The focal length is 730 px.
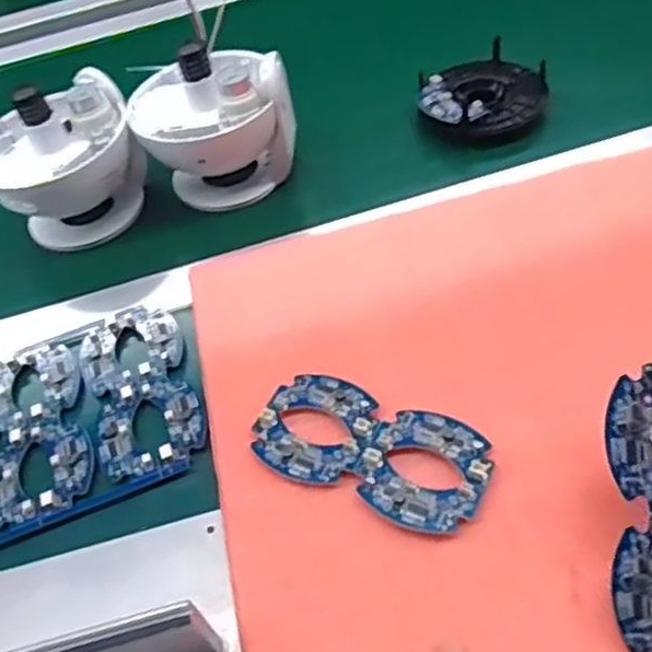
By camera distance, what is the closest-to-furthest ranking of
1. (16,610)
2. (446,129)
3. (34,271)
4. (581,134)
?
(16,610)
(446,129)
(34,271)
(581,134)

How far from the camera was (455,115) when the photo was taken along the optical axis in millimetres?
560

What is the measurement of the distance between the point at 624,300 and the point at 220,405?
259mm

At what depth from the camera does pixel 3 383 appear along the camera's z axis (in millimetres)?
473

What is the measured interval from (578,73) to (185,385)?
0.883 m

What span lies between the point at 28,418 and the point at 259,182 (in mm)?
251

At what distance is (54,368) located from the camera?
1.563 ft

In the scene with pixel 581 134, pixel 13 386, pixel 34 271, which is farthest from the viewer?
pixel 581 134

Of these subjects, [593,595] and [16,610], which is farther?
[16,610]

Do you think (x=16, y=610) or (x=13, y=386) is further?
(x=13, y=386)

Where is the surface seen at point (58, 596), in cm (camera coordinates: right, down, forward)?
(-13.6, 13.8, 37.0)

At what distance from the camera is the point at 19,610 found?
14.44 inches

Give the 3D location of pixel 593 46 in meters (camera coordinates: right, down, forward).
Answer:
(0.386, -0.404, 1.052)

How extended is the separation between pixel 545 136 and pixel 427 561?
3.099 ft

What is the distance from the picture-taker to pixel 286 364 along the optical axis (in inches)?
17.14

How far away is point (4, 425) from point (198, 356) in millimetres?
126

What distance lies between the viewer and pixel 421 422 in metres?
0.397

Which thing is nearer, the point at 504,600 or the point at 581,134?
the point at 504,600

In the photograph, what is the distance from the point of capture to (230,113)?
51.7 cm

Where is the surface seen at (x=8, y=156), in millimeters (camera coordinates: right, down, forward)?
(-241, -128, 548)

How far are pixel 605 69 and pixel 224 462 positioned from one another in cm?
92.5

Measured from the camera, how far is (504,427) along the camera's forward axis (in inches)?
15.47

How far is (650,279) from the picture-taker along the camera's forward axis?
1.531 ft
